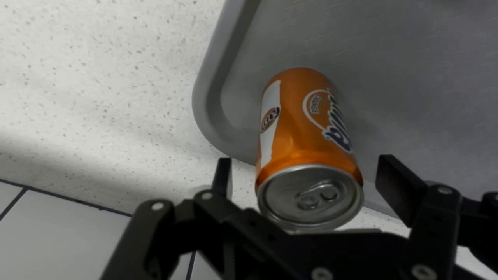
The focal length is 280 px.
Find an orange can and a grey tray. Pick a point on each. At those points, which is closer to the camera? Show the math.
Orange can: at (308, 175), depth: about 13.6 cm
Grey tray: at (405, 51), depth: about 19.9 cm
Depths: 13.6 < 19.9
Answer: orange can
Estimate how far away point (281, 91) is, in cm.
18.8
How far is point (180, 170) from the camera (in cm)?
29.1
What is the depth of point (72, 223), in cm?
31.2
